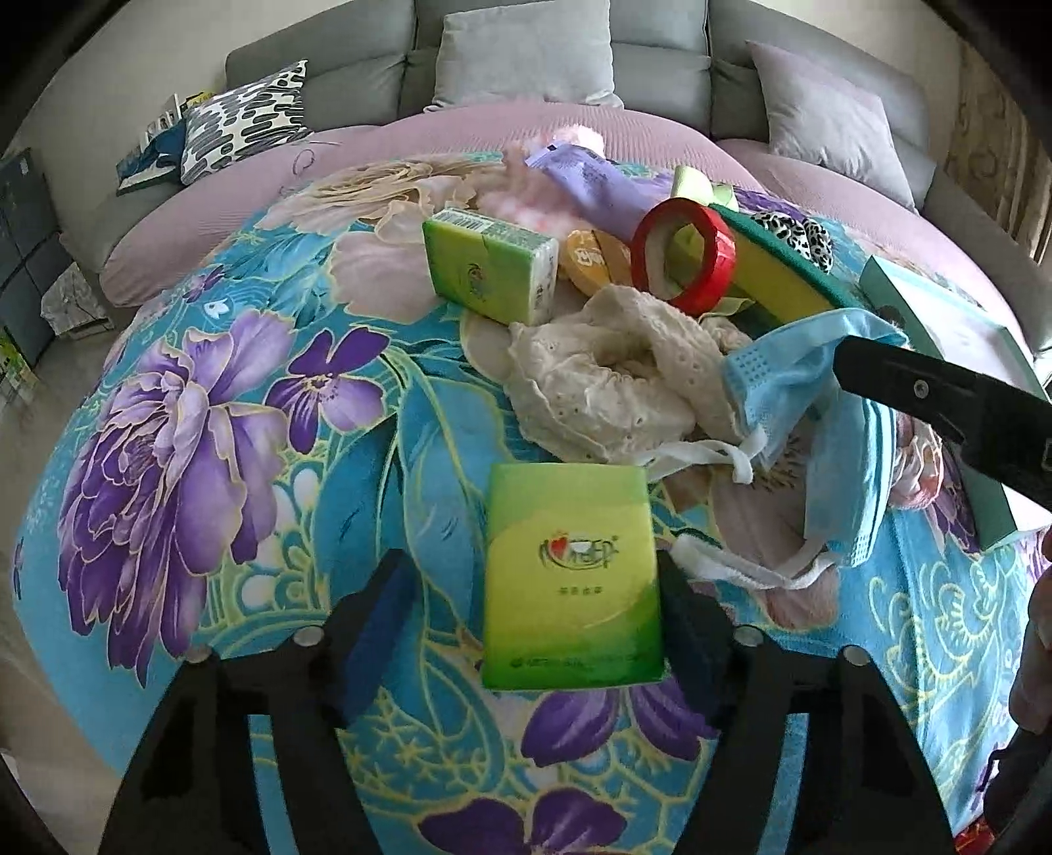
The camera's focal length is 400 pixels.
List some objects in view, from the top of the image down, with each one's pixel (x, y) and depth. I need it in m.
1. purple plastic packet: [604, 196]; 0.194 m
2. pink fluffy cloth: [523, 196]; 0.215 m
3. red tape roll: [649, 246]; 0.169 m
4. green tissue pack: [505, 273]; 0.160 m
5. beige fabric scrunchie: [624, 377]; 0.136 m
6. blue face mask: [771, 382]; 0.108 m
7. green tissue pack: [572, 598]; 0.096 m

